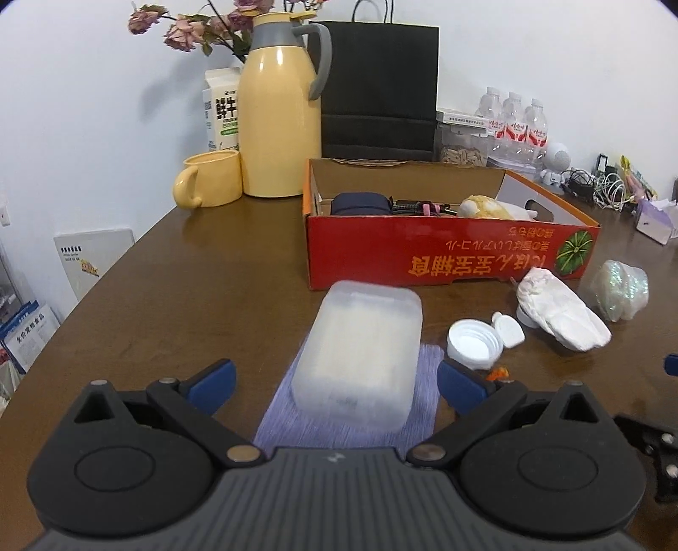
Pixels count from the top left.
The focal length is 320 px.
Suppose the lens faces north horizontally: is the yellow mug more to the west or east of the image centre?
west

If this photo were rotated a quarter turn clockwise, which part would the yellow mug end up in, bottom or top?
top

